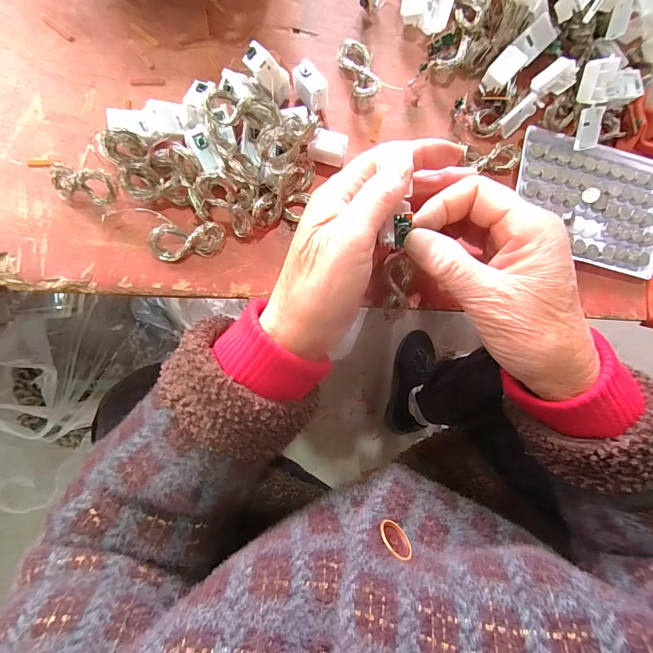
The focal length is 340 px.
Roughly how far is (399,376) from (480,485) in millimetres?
409

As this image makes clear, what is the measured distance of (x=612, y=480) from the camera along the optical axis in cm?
19.0

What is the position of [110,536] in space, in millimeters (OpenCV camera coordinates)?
(-132, 129, 205)

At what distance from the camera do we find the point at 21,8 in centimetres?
24.0

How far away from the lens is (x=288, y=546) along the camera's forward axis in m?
0.188

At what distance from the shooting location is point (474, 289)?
0.576 ft

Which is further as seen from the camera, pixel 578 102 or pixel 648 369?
pixel 648 369

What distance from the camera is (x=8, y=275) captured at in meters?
0.226

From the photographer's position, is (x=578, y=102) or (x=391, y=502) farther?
(x=578, y=102)

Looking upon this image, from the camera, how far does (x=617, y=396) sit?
0.177 metres

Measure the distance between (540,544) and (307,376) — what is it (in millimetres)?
215

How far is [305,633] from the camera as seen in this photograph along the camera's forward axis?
6.12 inches

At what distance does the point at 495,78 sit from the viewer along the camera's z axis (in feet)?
0.819

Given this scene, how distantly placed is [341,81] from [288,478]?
345mm

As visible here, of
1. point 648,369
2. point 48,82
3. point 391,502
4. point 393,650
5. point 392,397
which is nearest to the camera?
point 393,650

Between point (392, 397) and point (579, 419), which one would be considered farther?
point (392, 397)

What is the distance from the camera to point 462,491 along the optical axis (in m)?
0.336

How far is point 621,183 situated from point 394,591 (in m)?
0.334

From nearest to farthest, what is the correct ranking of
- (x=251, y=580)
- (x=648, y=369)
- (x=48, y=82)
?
(x=251, y=580) → (x=48, y=82) → (x=648, y=369)

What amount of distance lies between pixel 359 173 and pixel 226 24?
0.569 feet

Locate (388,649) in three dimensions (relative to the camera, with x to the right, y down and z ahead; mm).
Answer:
(27, 139, 141)

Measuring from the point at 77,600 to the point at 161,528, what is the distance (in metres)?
0.048

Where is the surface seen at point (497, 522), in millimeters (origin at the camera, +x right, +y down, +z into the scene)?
(125, 144, 242)
